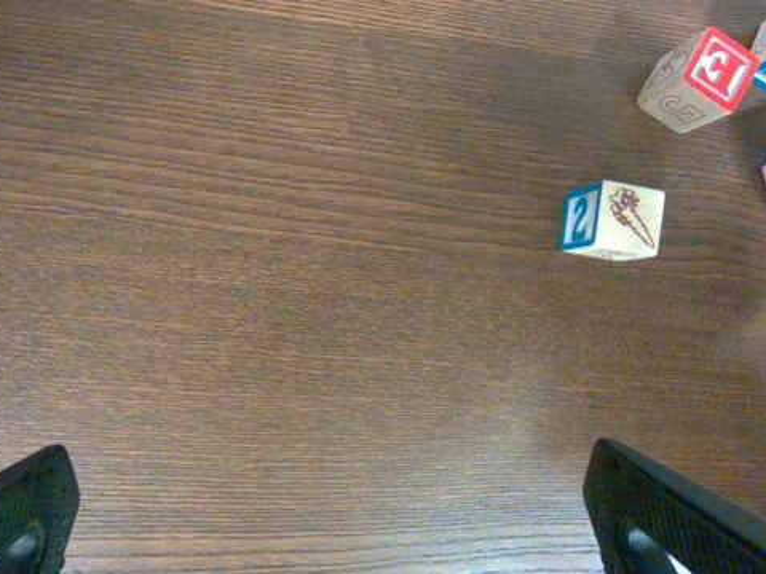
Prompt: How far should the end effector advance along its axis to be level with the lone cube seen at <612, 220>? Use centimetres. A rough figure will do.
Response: 15 centimeters

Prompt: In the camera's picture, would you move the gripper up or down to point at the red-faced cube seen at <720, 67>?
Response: up

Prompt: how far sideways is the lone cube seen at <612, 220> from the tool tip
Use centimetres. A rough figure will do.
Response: 12 centimeters right

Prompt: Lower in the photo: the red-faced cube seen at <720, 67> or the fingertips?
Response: the fingertips

